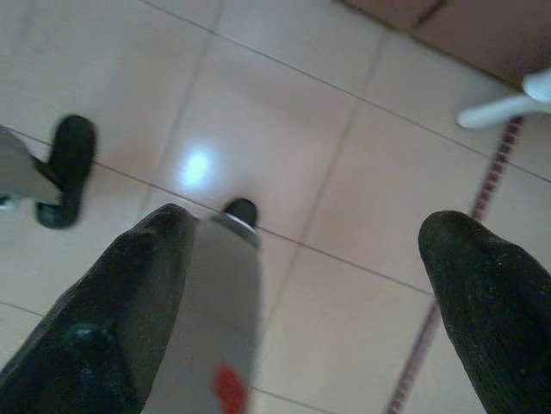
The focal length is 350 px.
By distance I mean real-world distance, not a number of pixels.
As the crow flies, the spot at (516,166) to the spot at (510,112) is 153 mm.
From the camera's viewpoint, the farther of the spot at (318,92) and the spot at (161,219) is the spot at (318,92).
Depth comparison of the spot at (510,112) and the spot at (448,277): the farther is the spot at (510,112).
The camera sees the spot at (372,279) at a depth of 681 mm.
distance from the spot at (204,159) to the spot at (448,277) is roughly 580 mm
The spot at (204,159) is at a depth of 631 mm.
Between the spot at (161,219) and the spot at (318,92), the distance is 595 mm.
